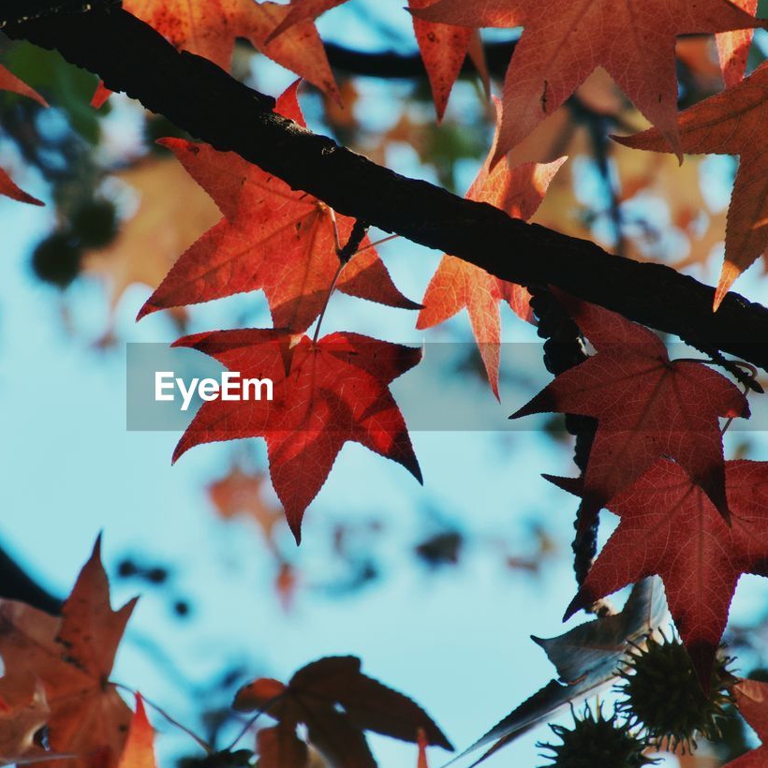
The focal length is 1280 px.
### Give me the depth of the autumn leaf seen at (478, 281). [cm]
39.3 centimetres

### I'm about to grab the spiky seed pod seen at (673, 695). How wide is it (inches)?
1.2 inches

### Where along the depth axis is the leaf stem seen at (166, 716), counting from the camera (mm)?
366 millimetres

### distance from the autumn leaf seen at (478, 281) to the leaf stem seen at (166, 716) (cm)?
15.9 centimetres

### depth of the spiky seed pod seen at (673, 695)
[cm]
39.2 centimetres

